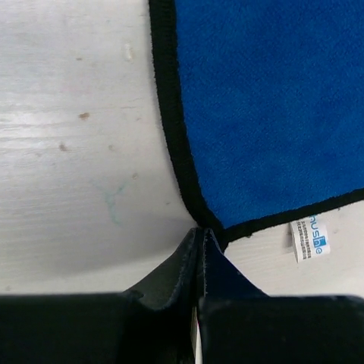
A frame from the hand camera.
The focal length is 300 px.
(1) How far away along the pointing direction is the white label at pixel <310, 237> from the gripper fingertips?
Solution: 0.013 metres
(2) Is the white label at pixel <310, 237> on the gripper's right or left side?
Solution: right
